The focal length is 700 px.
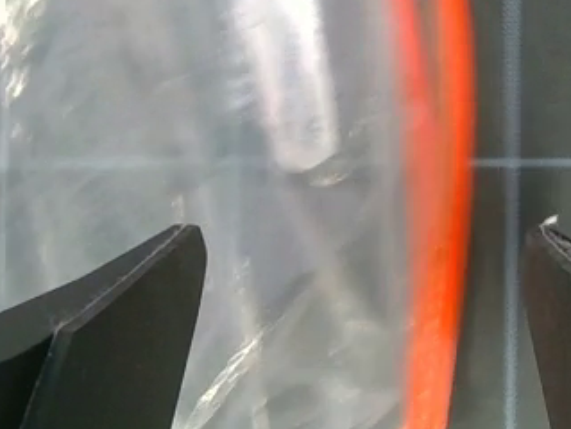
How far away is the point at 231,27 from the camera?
26.8cm

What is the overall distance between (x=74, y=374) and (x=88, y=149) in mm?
217

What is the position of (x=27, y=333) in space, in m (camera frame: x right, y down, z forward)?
(-0.030, 0.014, 0.087)

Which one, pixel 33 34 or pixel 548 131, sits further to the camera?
pixel 33 34

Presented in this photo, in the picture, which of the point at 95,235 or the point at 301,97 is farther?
the point at 95,235

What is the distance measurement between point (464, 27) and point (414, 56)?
0.020 metres

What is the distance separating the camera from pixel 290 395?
0.877 ft

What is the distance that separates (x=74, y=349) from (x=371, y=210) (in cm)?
17.1

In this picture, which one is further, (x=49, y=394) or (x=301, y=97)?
(x=301, y=97)

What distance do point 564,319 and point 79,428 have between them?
0.077m

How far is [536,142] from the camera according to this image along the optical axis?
0.226m

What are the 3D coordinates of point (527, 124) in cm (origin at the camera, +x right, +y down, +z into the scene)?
(8.2, -3.0, 22.7)

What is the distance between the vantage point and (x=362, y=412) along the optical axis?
0.257 meters

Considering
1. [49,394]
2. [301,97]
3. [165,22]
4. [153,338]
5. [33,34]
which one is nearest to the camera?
[49,394]

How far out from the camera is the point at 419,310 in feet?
0.774

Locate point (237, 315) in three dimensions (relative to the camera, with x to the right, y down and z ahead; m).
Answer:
(-0.017, 0.038, 0.274)

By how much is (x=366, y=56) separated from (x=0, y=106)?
6.42 inches

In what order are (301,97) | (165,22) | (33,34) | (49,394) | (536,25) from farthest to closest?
(33,34)
(165,22)
(301,97)
(536,25)
(49,394)

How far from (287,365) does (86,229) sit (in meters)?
0.101

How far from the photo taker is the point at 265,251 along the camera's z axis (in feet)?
0.879

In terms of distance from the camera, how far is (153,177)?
0.285m

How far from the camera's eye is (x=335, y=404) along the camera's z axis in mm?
261

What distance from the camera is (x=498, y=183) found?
0.232 meters
